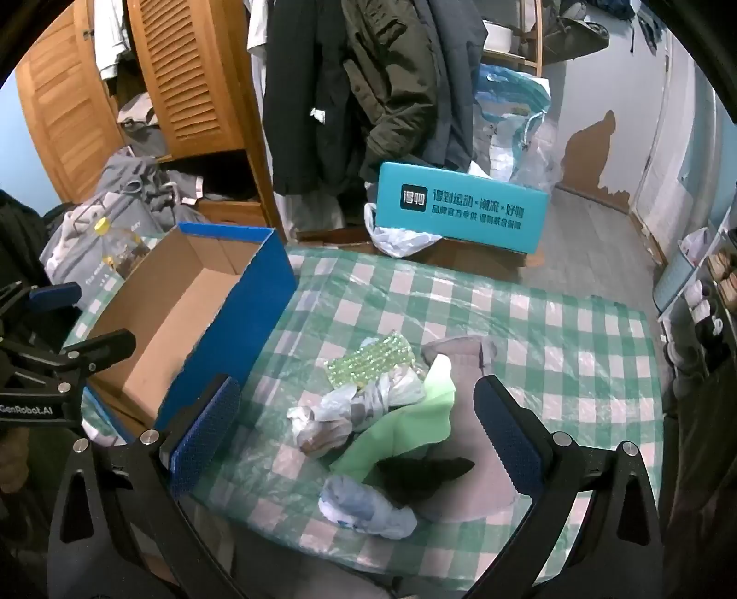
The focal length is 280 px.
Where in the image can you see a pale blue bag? (369, 507)
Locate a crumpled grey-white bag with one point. (350, 410)
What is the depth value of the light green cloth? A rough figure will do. Approx. 25 cm
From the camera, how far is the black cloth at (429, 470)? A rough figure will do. Approx. 21 cm
